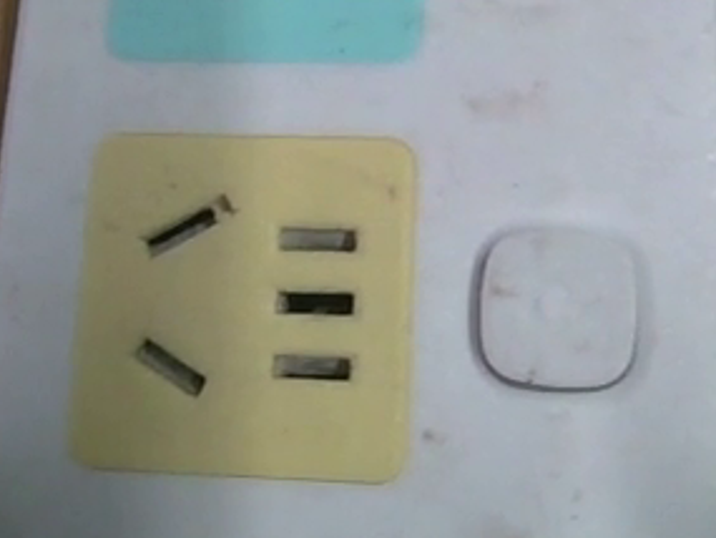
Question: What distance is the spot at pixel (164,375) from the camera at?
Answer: 3.9 in

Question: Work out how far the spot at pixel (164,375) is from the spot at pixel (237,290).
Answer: 0.4 in

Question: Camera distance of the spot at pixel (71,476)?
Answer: 3.9 in

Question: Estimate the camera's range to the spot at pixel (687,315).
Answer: 3.7 in

